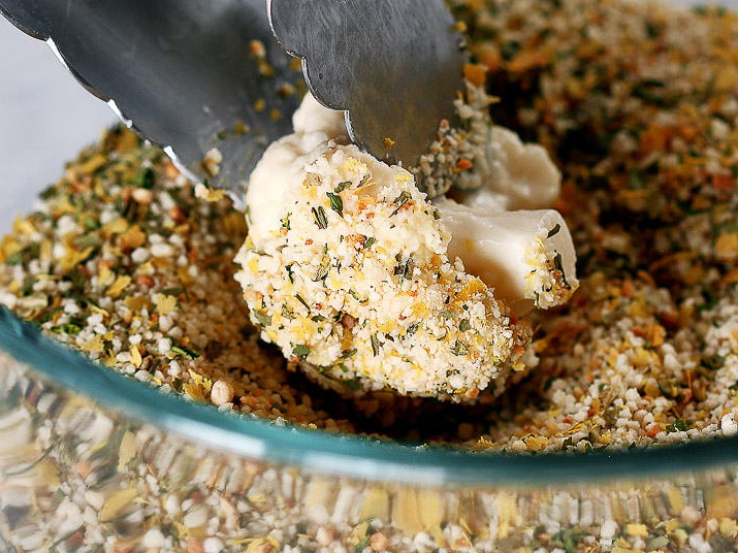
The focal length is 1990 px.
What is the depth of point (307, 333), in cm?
30.5
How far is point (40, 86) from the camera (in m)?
0.40
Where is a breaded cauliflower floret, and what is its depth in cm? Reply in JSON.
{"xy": [398, 264], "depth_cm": 29.9}
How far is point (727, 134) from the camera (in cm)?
37.5
